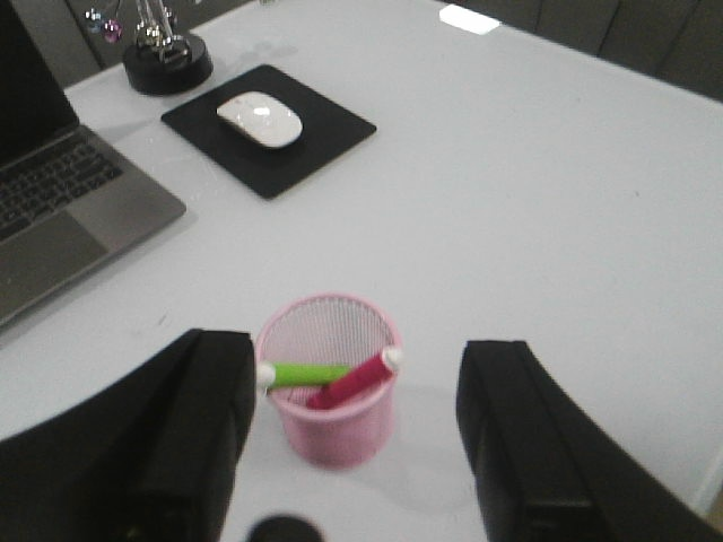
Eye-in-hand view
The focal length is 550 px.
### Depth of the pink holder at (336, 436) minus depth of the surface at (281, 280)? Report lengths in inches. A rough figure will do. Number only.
-6

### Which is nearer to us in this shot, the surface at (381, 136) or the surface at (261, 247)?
surface at (261, 247)

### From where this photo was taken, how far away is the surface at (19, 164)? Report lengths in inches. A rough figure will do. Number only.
24

